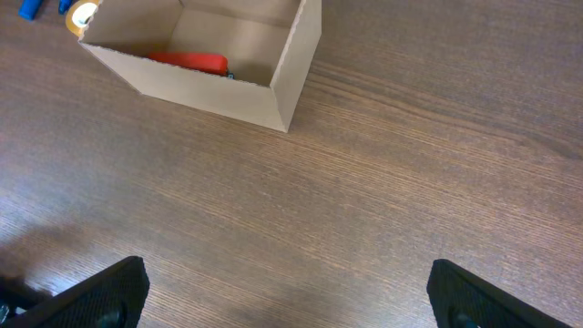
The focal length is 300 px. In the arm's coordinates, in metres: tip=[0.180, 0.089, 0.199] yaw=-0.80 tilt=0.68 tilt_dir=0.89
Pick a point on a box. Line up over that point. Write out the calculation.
Box: pixel (264, 32)
Spot straight below the gripper: (310, 249)
Gap right in the picture ≈ -0.055 m
Gap up in the picture ≈ 0.259 m
Picture right, in the arm's axes = (cos(yaw), sin(yaw)) = (cos(-0.80), sin(-0.80)) = (0.697, -0.717)
Picture up, in the arm's axes = (-sin(yaw), cos(yaw)) = (0.717, 0.697)
Move = gap right × picture right + gap up × picture up = -0.055 × (0.697, -0.717) + 0.259 × (0.717, 0.697) = (0.147, 0.220) m
Target = tip + move = (0.180, 0.089) + (0.147, 0.220) = (0.327, 0.309) m
Length of the move = √(0.147² + 0.220²) = 0.265 m
Lined up before the move (within 0.02 m)? 0.265 ≥ 0.02, so no
